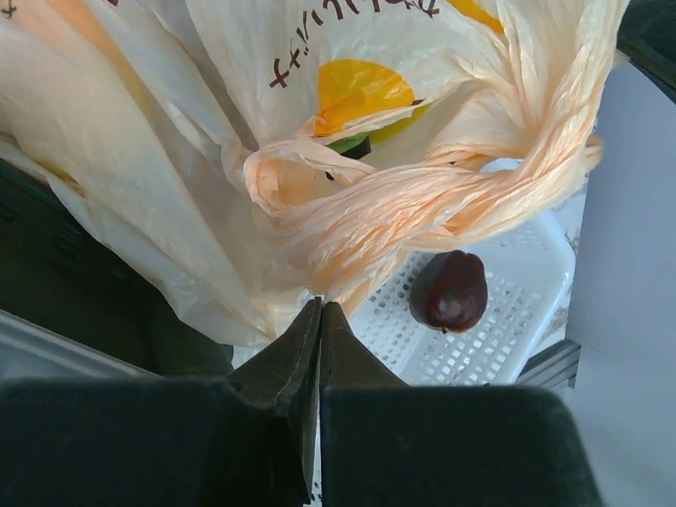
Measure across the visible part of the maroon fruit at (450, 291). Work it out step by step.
True span ≈ 7.3 cm
Edges: (411, 291), (487, 291)
Apparent span = 487 − 411 = 76 px
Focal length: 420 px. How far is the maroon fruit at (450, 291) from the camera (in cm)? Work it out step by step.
Depth = focal length × true span ÷ apparent span = 420 × 7.3 ÷ 76 = 40.3 cm
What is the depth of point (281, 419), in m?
0.052
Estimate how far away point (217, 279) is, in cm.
17.7
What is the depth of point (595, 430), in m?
0.723
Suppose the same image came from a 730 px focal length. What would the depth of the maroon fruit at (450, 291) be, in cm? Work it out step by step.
Depth = focal length × true span ÷ apparent span = 730 × 7.3 ÷ 76 = 70.1 cm
